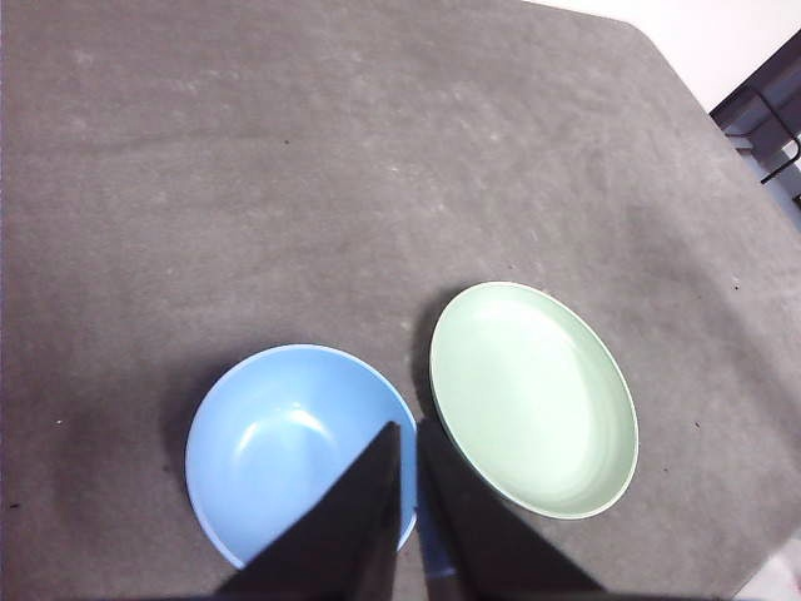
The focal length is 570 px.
(1) I need the approach-axis distance from the fingertips to the blue bowl at [282, 438]. I need it in centimeters. Just the number.
Solution: 20.6
(2) Which way must you shift to be aligned with the blue bowl at [282, 438]: left or right?
Solution: left
(3) In the gripper's camera frame: up or down to point at the blue bowl at [282, 438]?
Solution: down
